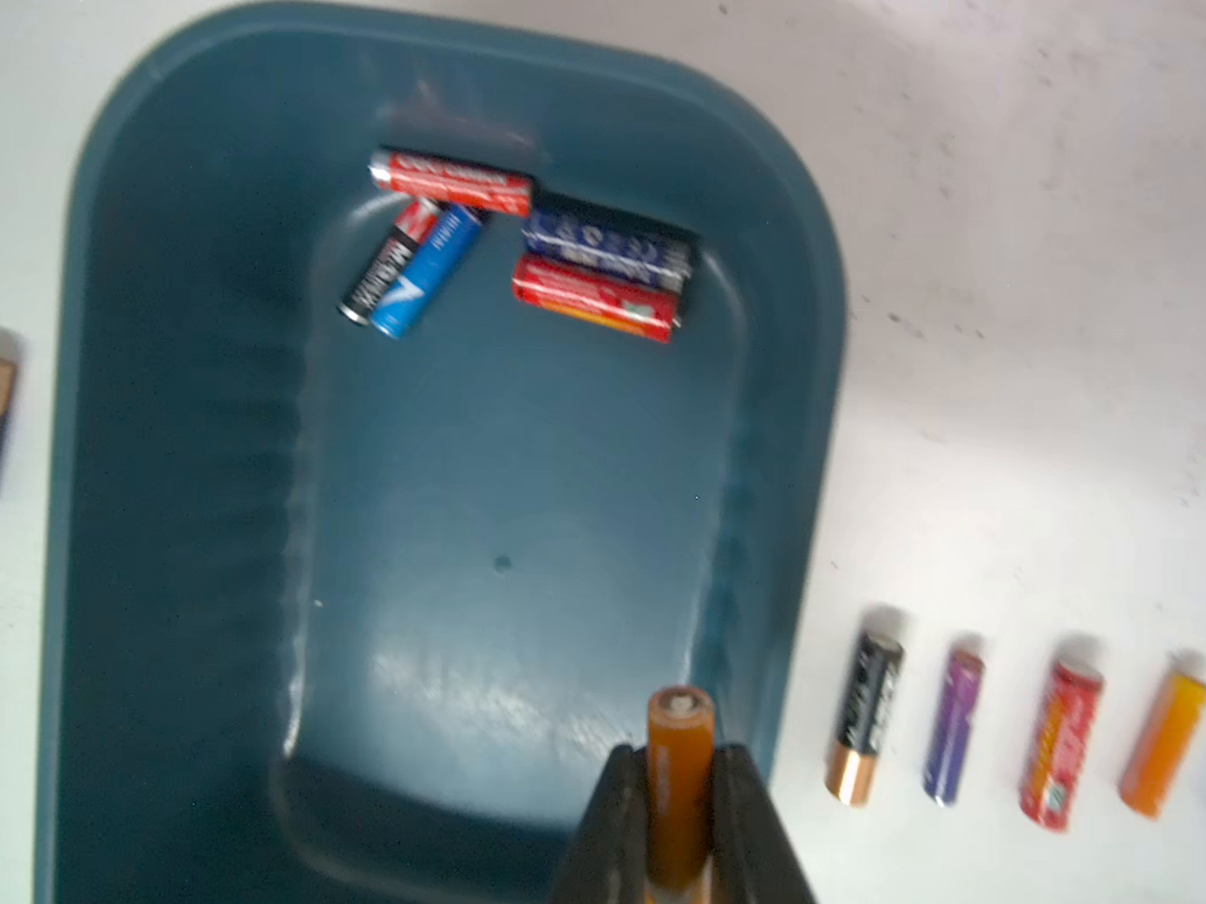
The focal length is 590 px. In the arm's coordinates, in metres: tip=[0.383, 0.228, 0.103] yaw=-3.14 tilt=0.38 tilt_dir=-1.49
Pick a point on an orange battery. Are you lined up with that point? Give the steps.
Orange battery: at (677, 794)
Where the gripper would land: (666, 778)
Error right in the image ≈ 0.001 m
Error up in the image ≈ 0.005 m (measured parallel to the ground, though from here the point appears below the landing spot)
Image right, in the arm's axes = (cos(yaw), sin(yaw)) = (cos(-3.14), sin(-3.14)) = (-1.000, -0.002)
Image up, in the arm's axes = (-sin(yaw), cos(yaw)) = (0.002, -1.000)
Move = error right × image right + error up × image up = 0.001 × (-1.000, -0.002) + 0.005 × (0.002, -1.000) = (-0.001, -0.005) m
Target = tip + move = (0.383, 0.228) + (-0.001, -0.005) = (0.382, 0.223) m
Length of the move = √((-0.001)² + (-0.005)²) = 0.005 m
Lined up (within 0.02 m)? 0.005 < 0.02, so yes
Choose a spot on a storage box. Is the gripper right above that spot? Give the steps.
Storage box: at (462, 514)
Where the gripper would land: (666, 778)
Error right in the image ≈ -0.068 m
Error up in the image ≈ 0.023 m
Image right, in the arm's axes = (cos(yaw), sin(yaw)) = (cos(-3.14), sin(-3.14)) = (-1.000, -0.002)
Image up, in the arm's axes = (-sin(yaw), cos(yaw)) = (0.002, -1.000)
Move = error right × image right + error up × image up = -0.068 × (-1.000, -0.002) + 0.023 × (0.002, -1.000) = (0.068, -0.023) m
Target = tip + move = (0.383, 0.228) + (0.068, -0.023) = (0.451, 0.205) m
Length of the move = √(0.068² + (-0.023)²) = 0.072 m
Lined up (within 0.02 m)? 0.072 ≥ 0.02, so no
